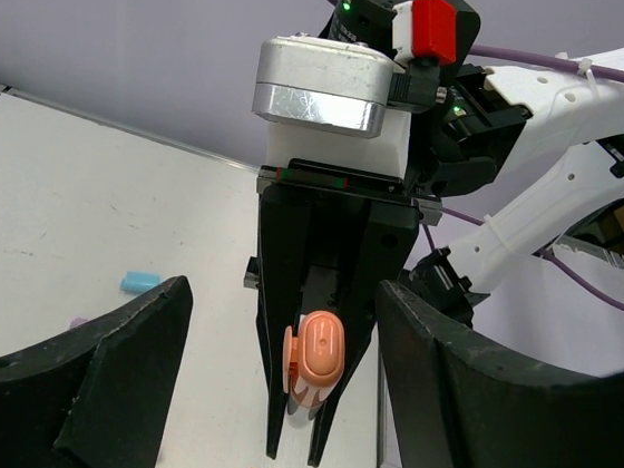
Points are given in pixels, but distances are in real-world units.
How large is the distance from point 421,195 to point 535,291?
27.29 inches

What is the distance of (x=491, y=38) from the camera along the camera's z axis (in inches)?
23.95

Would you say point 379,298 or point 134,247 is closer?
point 379,298

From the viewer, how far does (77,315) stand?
1.625ft

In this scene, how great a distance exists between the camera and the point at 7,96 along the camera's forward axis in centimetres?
68.5

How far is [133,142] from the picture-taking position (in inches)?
27.89

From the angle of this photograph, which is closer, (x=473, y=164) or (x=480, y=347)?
(x=480, y=347)

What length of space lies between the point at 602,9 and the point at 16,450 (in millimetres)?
730

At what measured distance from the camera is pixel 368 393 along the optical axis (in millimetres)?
552

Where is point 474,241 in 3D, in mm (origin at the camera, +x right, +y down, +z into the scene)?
(188, 9, 514)

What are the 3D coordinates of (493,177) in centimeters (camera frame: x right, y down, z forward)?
(11.9, -3.7, 29.2)

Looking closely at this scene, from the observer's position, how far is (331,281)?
0.216m

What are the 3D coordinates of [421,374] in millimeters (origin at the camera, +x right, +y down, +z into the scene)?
(23, 29, 91)

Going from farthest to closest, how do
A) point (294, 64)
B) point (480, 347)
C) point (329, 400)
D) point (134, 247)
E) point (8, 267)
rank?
point (134, 247)
point (8, 267)
point (329, 400)
point (294, 64)
point (480, 347)

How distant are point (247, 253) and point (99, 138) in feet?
1.023

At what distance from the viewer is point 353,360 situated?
0.195 meters

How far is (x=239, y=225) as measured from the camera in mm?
665

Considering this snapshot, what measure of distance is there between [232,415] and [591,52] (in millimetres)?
661

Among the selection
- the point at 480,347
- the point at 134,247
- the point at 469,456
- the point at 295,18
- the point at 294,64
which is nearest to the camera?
the point at 469,456

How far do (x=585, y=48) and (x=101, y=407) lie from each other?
0.724m

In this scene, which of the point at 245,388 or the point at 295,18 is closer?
the point at 245,388

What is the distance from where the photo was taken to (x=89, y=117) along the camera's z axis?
0.719m

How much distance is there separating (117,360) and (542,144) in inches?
12.47
